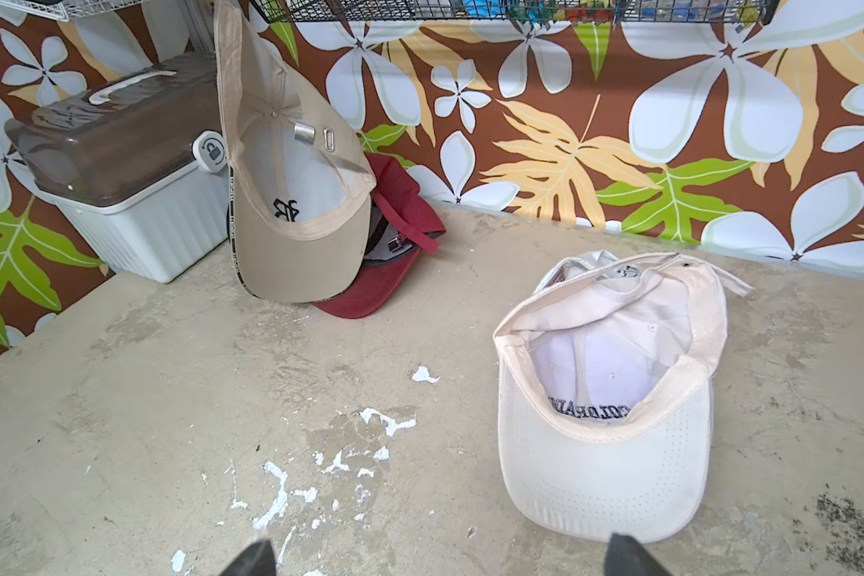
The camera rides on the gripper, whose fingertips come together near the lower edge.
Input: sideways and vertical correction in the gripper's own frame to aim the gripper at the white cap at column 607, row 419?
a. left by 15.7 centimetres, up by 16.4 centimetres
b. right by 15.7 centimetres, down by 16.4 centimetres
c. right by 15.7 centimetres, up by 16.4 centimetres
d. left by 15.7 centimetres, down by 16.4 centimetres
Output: b.
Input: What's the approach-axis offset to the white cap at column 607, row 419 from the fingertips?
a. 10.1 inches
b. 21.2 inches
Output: a.
